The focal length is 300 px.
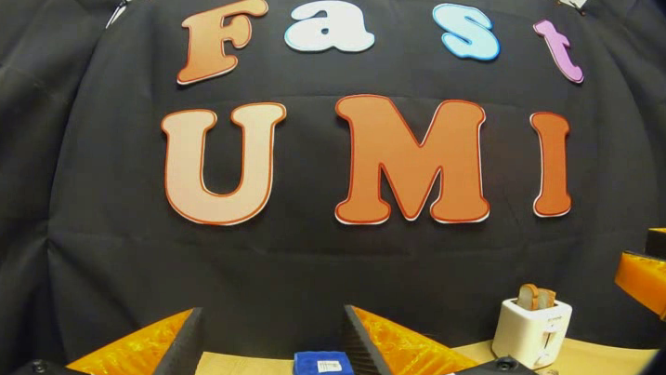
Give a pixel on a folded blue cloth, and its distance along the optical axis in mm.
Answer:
[321,369], 530 mm

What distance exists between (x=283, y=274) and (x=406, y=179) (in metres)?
0.368

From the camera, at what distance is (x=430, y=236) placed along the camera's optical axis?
25.46 inches

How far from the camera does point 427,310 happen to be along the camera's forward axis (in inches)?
24.70

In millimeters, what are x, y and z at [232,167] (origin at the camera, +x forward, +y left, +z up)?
(656, 230, 52)

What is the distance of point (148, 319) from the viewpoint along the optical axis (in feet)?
1.930

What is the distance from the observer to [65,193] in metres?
0.532

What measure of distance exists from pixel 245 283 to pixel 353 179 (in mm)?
364

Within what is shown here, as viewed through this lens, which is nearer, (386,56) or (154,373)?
(154,373)

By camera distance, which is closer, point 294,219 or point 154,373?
point 154,373

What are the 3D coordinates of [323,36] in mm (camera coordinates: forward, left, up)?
(682, 5, 440)

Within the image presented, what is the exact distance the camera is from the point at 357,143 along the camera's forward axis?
668 mm

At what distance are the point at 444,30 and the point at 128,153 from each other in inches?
38.01

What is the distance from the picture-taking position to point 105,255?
0.566 meters

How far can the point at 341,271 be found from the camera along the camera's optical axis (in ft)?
2.110

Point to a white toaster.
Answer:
[532, 328]

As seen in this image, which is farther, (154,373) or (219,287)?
(219,287)

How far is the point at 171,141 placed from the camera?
64.3cm

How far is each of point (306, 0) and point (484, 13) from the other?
0.610 metres
